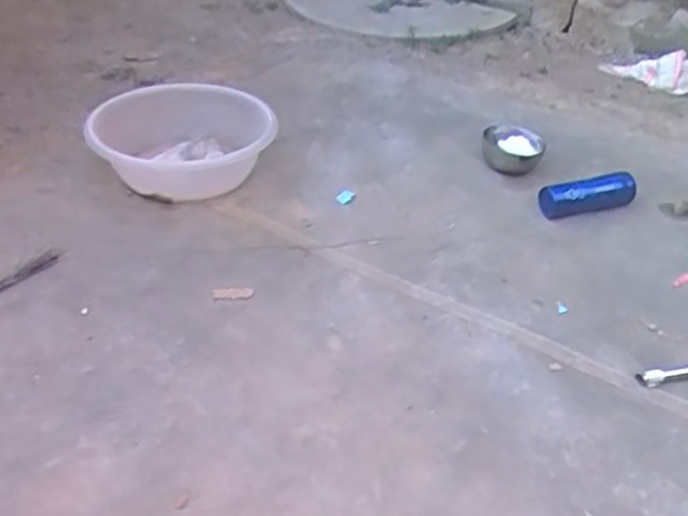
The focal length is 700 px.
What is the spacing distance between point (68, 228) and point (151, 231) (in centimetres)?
14.1

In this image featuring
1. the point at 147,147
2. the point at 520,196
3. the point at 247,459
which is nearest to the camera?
the point at 247,459

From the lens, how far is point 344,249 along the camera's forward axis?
1161 mm

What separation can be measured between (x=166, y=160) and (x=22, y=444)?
56.7cm

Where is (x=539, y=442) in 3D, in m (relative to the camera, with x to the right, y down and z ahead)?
(0.238, 0.224, 0.851)

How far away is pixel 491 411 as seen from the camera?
0.888 m

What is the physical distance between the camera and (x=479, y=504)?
30.68 inches

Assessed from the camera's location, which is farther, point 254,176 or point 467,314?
point 254,176

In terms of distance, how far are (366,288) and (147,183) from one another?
0.461m

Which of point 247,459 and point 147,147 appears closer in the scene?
point 247,459

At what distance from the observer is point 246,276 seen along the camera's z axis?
1.071m

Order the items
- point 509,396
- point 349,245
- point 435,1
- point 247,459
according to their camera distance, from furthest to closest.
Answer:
point 435,1 → point 349,245 → point 509,396 → point 247,459

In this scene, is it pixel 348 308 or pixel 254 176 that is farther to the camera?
pixel 254 176

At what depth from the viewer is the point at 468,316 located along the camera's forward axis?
103.0cm

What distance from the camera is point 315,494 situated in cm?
78.3

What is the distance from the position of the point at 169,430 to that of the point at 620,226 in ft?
2.716

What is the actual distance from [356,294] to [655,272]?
49.0cm

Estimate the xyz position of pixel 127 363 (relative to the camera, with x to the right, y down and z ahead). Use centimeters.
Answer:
(-29.0, 14.1, 93.5)

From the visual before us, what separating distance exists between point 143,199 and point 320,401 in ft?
1.913

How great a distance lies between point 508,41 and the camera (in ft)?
6.296

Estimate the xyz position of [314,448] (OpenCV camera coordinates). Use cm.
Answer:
(-3.5, 22.8, 83.4)

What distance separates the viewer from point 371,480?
79.5cm

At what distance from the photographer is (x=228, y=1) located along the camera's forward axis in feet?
7.968
